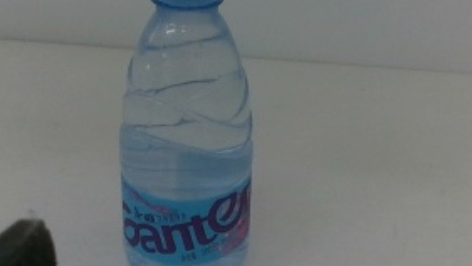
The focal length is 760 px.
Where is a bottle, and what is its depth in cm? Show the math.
Pixel: (185, 132)
Edge pixels: (121, 125), (251, 125)
Apparent size = 251 - 121 = 130 px
Physical size ~ 6.0 cm
Depth = focal length * physical size / apparent size = 760 * 6.0 / 130 = 35.1 cm
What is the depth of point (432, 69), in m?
0.648
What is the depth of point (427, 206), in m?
0.464
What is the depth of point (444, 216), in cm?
45.6
